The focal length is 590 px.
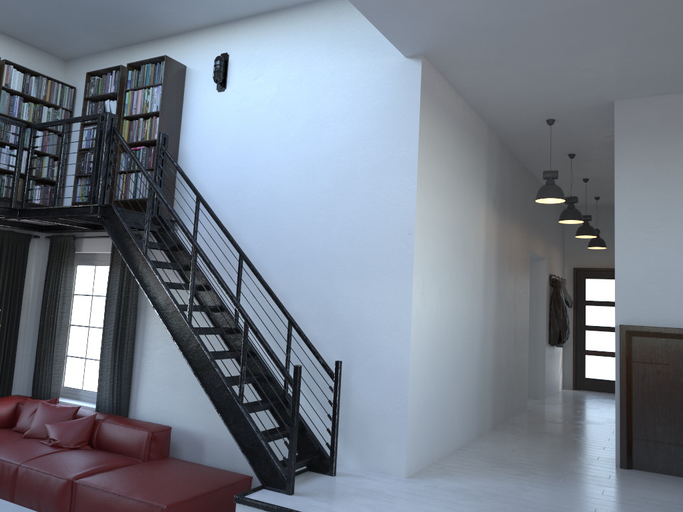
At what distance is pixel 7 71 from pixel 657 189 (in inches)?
258

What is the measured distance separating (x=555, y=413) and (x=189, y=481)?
206 inches

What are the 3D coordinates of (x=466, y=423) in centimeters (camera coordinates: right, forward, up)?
(121, 570, -184)

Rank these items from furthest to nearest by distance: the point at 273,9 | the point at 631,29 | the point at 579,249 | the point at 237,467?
the point at 579,249, the point at 273,9, the point at 237,467, the point at 631,29

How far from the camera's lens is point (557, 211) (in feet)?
34.2

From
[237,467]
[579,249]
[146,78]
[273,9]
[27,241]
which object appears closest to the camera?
[237,467]

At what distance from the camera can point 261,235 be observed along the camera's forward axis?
5.35m

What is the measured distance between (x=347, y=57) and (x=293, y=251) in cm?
175

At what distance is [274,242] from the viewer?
5.27 metres

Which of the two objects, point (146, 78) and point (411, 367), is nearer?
point (411, 367)

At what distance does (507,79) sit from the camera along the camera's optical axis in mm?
5198

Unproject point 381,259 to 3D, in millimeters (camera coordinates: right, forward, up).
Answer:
(323, 4730, -219)

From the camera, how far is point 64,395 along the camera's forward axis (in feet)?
21.4

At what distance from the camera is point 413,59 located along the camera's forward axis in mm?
4837

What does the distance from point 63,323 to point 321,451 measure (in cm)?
354

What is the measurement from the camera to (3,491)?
4841 millimetres

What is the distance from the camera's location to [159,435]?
5.26m

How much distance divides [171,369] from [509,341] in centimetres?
400

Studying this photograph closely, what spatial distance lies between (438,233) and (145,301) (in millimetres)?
3022

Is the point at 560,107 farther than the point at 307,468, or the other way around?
the point at 560,107

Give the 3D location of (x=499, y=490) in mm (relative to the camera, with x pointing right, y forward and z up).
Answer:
(1135, 4234, -1850)

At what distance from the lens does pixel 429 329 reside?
16.0 feet
